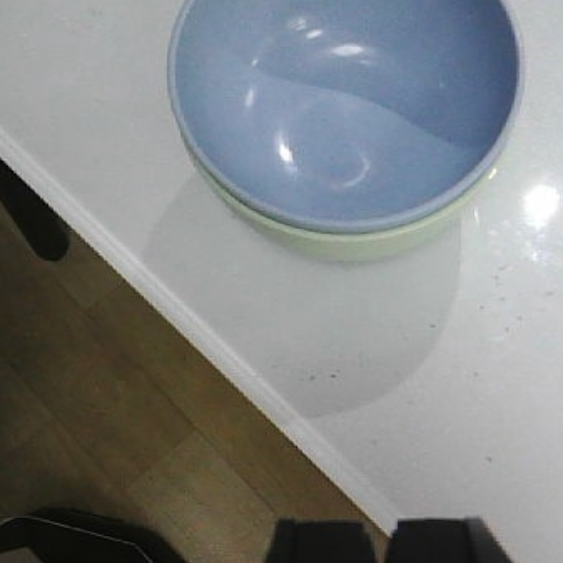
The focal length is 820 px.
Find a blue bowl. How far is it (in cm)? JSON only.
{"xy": [346, 106], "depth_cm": 37.0}
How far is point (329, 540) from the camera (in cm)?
10.4
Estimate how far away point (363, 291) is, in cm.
35.9
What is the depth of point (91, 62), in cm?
40.1
